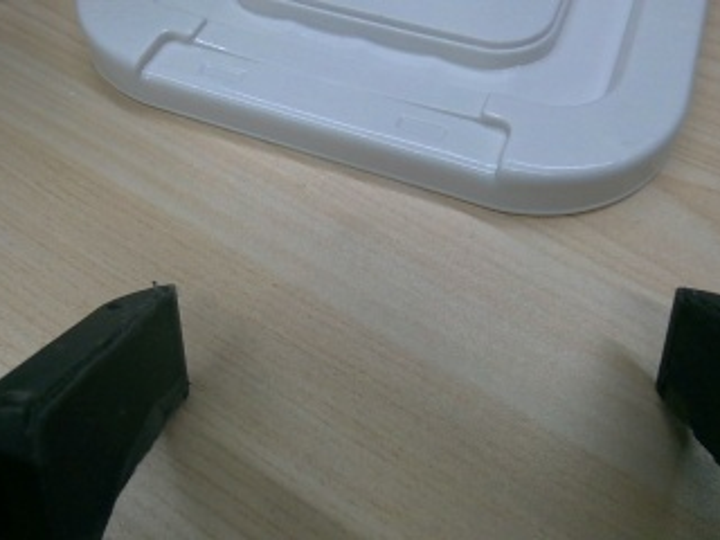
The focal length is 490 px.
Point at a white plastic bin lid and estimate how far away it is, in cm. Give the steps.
Pixel: (505, 102)
Edge pixels: (160, 106), (687, 106)
Span in pixels = 687 − 160 = 527 px
Physical span ≈ 13.1 cm
Depth = focal length × physical span / span in pixels = 490 × 13.1 / 527 = 12.2 cm
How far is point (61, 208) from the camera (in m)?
0.117
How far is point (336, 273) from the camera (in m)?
0.108
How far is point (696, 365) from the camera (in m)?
0.076
